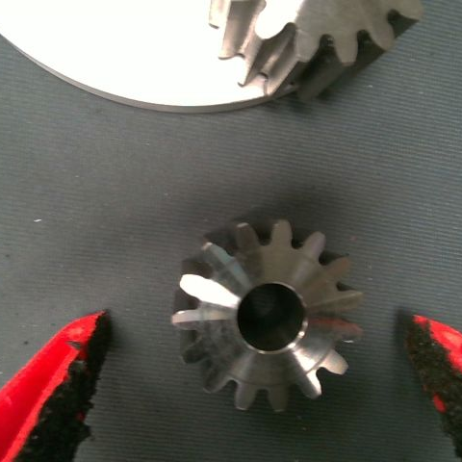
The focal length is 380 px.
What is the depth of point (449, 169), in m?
0.111
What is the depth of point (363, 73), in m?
0.105
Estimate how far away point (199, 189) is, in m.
0.101
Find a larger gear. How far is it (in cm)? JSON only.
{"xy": [300, 43], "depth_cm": 6.8}
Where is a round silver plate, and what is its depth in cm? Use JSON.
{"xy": [144, 53], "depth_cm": 9.1}
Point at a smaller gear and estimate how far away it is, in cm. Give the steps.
Location: (247, 346)
Edges: (263, 389), (270, 233)
Size in pixels = √((270 − 263)² + (389 − 233)²) = 156 px
Physical size ≈ 3.5 cm
Distance from the camera = focal length × physical size ÷ size in pixels = 380 × 3.5 ÷ 156 = 8.5 cm
